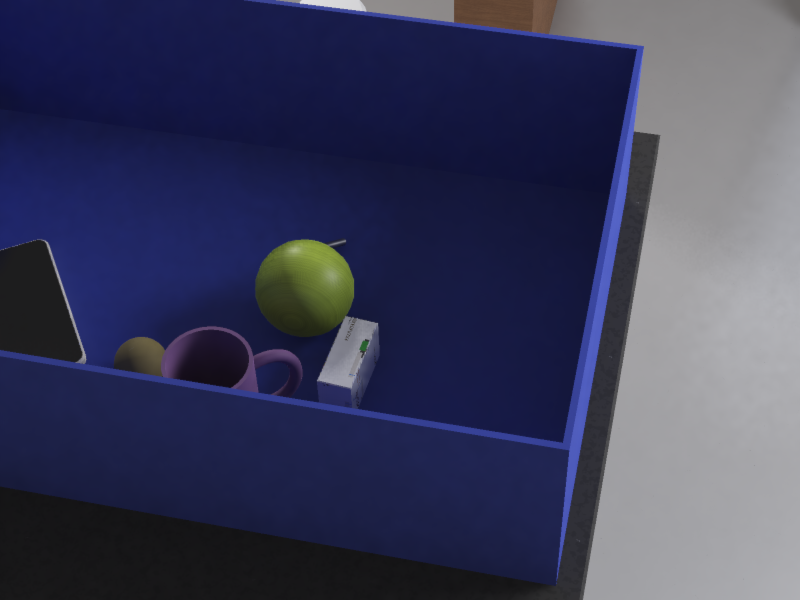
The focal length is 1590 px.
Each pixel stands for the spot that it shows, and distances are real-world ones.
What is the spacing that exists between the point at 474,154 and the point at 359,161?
10.7 cm

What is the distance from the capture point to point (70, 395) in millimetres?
1099

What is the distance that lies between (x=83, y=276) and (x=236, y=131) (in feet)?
0.659

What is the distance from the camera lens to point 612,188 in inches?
46.05

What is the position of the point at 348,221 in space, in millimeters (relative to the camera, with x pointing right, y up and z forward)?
(-45, 68, 1383)

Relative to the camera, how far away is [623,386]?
7.479 feet

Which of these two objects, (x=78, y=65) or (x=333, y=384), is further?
(x=78, y=65)

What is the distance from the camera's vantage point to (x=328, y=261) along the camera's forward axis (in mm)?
1255

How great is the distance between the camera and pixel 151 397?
3.539 ft

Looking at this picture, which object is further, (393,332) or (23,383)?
(393,332)

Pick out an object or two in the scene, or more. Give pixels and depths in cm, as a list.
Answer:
- box (349,363): 122.9 cm

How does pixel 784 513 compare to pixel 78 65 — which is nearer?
pixel 78 65

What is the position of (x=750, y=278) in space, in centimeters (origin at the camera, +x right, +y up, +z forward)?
(52.9, 3.2, 240.6)

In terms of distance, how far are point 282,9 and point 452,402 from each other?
35.6cm

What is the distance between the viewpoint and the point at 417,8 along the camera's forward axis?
283.5cm

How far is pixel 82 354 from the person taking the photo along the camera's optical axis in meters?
1.284

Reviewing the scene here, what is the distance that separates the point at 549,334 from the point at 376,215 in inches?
7.75

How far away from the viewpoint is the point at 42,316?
51.61 inches
